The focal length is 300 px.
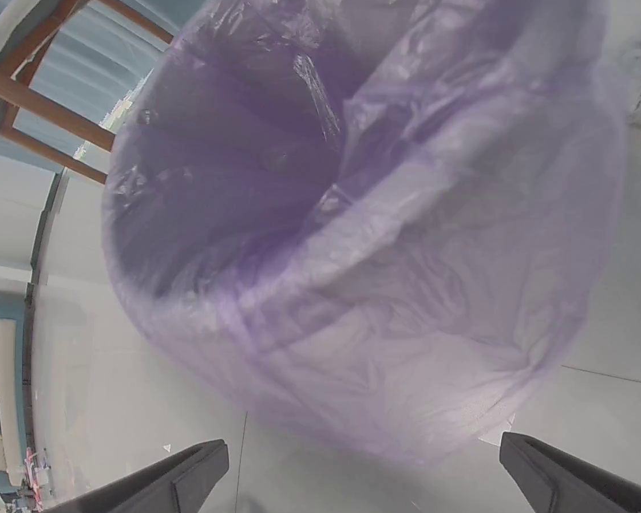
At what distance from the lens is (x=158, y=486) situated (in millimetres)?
50

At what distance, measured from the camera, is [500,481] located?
183 millimetres

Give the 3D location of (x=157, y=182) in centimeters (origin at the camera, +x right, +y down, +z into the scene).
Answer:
(-9.4, -4.4, 16.2)

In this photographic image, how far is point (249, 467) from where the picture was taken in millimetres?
354

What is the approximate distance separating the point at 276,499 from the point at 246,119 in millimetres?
430

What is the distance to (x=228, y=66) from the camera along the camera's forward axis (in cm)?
19.4

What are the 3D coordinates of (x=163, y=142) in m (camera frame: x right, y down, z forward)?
(-0.101, -0.074, 0.179)

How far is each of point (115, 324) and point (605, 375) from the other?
0.964 m

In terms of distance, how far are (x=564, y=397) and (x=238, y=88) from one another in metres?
0.354

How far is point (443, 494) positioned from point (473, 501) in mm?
30

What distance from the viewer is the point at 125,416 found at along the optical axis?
0.596 metres

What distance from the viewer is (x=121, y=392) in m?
0.628

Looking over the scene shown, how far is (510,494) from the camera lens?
0.173 m

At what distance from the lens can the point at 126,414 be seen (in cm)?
59.2

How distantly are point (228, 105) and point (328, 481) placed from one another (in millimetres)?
380

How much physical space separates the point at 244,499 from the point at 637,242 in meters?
0.570

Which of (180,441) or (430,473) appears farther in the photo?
(180,441)

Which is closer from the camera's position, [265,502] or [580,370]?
[580,370]

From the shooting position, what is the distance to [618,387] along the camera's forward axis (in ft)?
0.485

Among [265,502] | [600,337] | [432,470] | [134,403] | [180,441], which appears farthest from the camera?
[134,403]

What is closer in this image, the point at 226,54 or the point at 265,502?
the point at 226,54

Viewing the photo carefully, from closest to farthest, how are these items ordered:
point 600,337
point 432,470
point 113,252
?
1. point 113,252
2. point 600,337
3. point 432,470

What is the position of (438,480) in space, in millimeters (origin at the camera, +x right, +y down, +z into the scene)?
(107, 211, 215)
